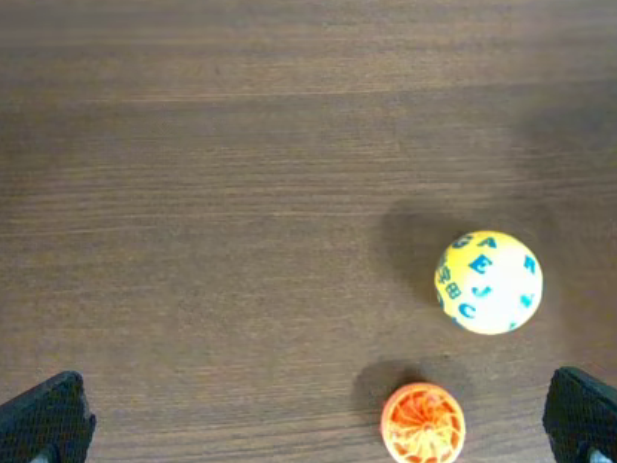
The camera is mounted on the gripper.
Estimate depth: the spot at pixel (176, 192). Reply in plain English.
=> It's roughly 0.375 meters from the lens.
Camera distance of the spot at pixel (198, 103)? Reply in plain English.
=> That's 0.395 meters.
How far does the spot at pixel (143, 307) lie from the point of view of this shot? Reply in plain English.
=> Around 0.351 meters.
